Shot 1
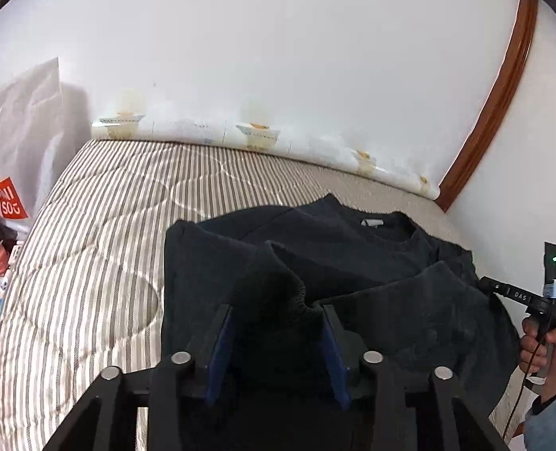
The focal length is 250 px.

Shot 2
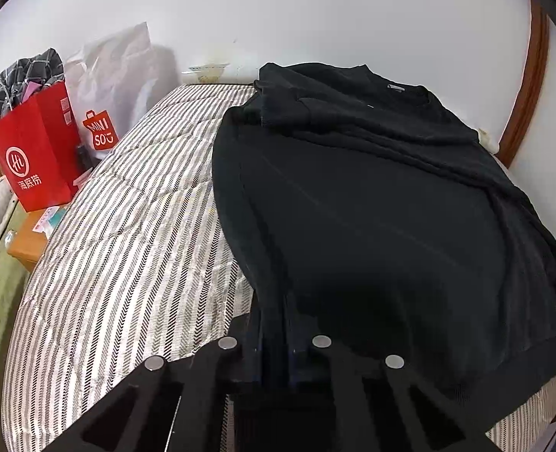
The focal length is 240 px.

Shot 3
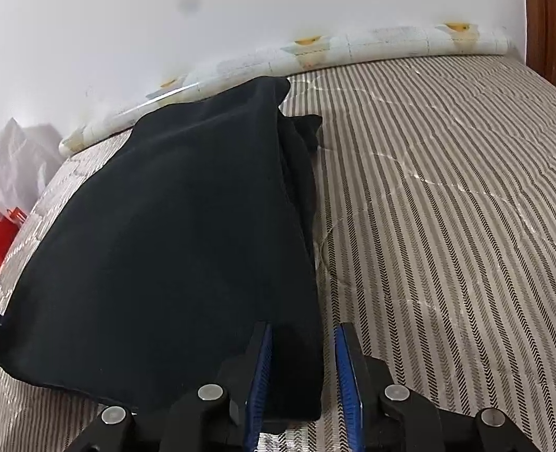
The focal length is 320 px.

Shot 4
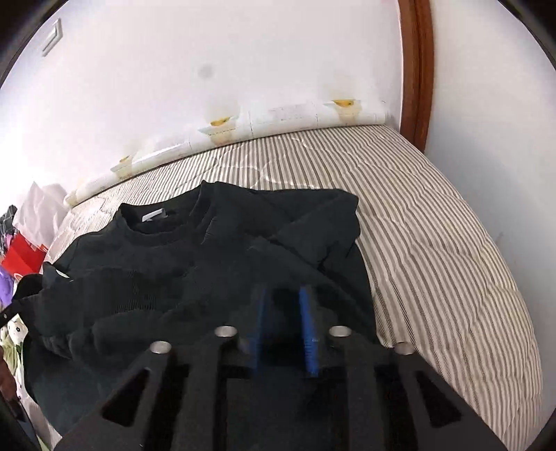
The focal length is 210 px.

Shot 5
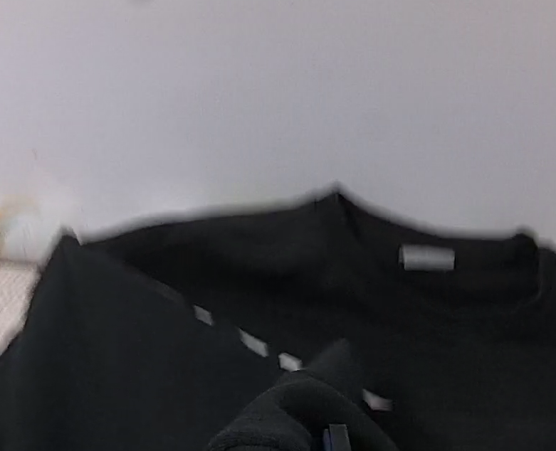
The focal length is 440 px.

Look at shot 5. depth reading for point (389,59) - 280 mm.
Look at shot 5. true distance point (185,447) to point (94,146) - 264 mm.
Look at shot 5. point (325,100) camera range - 304 mm.
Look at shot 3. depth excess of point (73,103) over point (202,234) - 371 mm.
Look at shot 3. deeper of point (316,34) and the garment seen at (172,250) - Point (316,34).
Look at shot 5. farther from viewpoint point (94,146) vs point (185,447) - Point (94,146).
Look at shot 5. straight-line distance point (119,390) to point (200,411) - 50 mm.
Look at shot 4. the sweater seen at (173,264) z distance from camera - 198 mm.
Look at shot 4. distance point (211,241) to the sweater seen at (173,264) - 47 mm.
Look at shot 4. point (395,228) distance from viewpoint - 206 mm.
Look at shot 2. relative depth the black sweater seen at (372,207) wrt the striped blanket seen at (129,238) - 35 mm.
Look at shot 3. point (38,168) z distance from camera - 568 mm.
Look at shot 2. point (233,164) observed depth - 182 mm.
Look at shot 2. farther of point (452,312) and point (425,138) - Point (425,138).
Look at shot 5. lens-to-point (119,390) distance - 227 mm.
